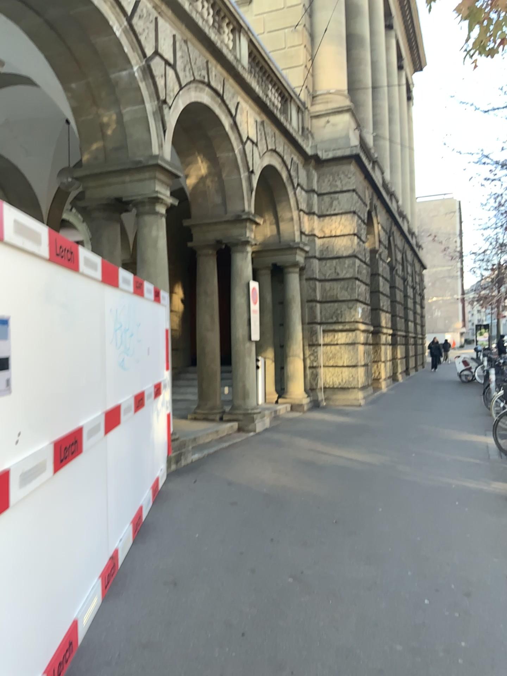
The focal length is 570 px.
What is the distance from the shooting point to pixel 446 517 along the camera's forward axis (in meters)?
4.74

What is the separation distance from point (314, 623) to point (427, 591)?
81 centimetres

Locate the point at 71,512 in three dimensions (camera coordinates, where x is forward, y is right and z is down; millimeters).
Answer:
(2881, -923, 926)

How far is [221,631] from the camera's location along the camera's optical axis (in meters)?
3.01

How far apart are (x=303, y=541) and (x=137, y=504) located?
144 cm

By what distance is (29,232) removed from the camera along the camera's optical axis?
226 centimetres

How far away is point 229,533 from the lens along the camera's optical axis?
4430 mm

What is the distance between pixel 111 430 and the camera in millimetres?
3775

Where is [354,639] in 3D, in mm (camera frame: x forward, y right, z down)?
(2936, 527, 1602)

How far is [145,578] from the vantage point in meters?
3.66

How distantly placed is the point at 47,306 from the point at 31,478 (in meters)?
0.74

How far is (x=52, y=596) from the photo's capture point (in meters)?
2.57

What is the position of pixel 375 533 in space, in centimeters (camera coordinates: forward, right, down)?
(440, 95, 158)

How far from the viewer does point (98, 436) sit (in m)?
3.44

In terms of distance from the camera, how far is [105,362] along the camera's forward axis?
3.62m

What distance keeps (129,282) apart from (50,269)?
2151mm
